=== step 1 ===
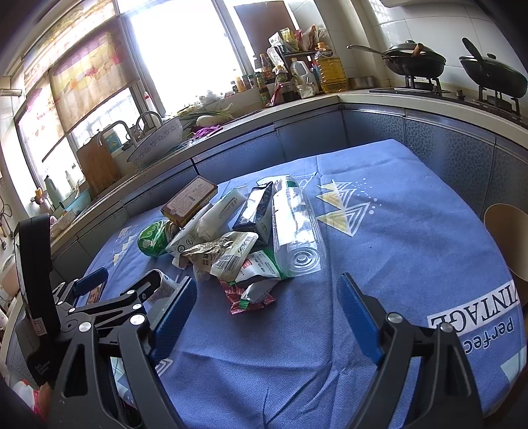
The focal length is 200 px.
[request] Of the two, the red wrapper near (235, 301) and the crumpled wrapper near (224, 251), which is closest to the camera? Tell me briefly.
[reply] The red wrapper is closer to the camera.
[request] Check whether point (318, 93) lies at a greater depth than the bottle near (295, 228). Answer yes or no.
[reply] yes
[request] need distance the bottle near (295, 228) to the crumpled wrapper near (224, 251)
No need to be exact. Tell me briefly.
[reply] Best guess: 4 inches.
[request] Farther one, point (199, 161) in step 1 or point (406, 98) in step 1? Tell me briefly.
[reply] Point (199, 161) in step 1 is further.
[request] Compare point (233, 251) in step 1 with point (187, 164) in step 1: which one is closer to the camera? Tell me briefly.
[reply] Point (233, 251) in step 1 is in front.
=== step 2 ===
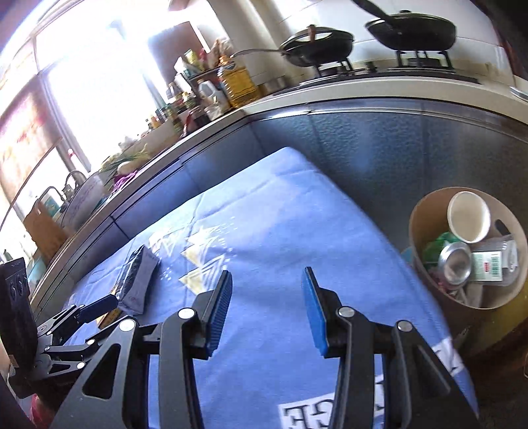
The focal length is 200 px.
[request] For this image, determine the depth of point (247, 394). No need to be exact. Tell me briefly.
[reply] Somewhere near 5 inches.
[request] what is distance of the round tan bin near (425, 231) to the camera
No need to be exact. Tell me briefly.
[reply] I'd estimate 10 inches.
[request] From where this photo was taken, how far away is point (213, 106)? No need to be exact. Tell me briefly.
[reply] It's roughly 38 inches from the lens.
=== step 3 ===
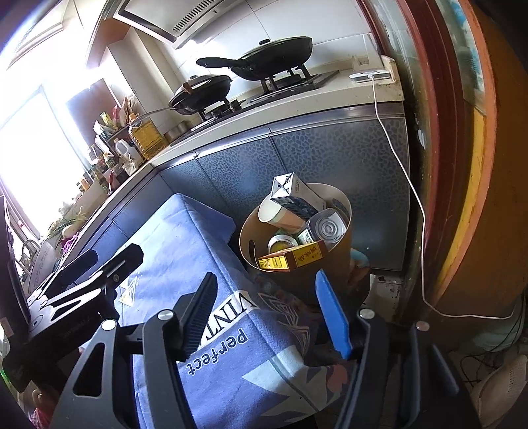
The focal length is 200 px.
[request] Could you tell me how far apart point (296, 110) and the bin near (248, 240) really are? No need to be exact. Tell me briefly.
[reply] approx 13 inches
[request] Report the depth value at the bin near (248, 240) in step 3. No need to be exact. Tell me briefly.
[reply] Somewhere near 15 inches.
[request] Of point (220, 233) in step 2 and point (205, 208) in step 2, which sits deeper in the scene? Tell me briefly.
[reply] Point (205, 208) in step 2 is farther.
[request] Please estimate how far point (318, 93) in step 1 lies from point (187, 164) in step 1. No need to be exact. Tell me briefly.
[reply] 34 inches
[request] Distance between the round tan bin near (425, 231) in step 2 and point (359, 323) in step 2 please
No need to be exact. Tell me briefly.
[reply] Straight line: 11 inches.
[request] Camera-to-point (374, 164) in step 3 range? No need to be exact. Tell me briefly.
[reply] Somewhere near 18 inches.
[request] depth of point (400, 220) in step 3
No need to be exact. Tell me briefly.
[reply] Close to 21 inches.
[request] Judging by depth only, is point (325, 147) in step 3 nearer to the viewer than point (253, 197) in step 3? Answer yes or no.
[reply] yes
